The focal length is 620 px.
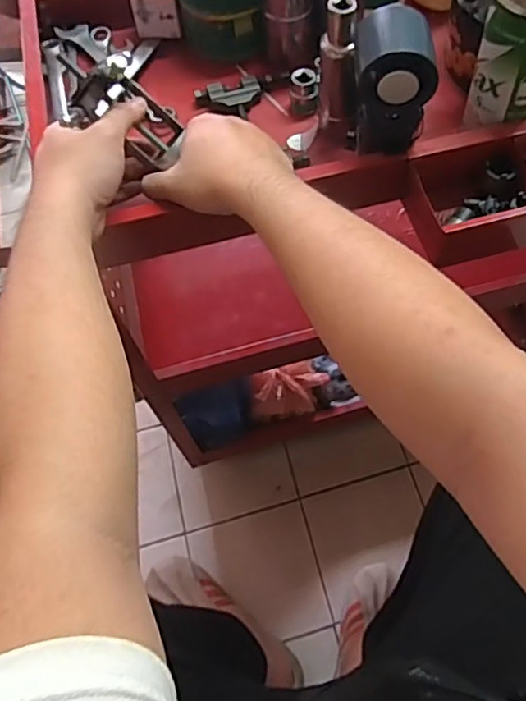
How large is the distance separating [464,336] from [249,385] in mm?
774

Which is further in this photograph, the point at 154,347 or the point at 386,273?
the point at 154,347

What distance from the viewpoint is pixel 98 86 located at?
1.627 ft

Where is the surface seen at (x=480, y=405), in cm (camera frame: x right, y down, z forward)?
(9.6, 2.4, 27.3)

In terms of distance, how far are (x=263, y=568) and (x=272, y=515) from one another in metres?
0.087

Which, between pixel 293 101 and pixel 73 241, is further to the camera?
pixel 293 101

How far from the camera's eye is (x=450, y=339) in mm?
290

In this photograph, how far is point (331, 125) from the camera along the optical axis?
1.983ft

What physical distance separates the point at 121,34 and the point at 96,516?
0.623 m

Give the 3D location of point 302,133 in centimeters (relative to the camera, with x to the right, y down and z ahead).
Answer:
(4.0, -22.3, 62.2)

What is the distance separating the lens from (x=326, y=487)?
1140mm

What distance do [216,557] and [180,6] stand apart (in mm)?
858

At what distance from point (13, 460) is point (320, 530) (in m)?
0.900

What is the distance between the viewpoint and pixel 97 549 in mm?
266

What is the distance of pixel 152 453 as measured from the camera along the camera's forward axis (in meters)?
1.196

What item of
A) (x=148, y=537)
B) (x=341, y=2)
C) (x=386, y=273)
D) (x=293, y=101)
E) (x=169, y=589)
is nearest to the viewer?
(x=386, y=273)

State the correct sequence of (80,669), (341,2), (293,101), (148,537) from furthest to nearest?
(148,537)
(293,101)
(341,2)
(80,669)

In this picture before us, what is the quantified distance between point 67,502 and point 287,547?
2.953 ft

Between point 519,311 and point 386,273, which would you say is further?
point 519,311

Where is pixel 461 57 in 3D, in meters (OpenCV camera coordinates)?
(0.208, -0.307, 0.614)

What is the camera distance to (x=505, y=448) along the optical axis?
262 millimetres

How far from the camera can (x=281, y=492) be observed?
45.42 inches

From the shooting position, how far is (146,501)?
1149 mm
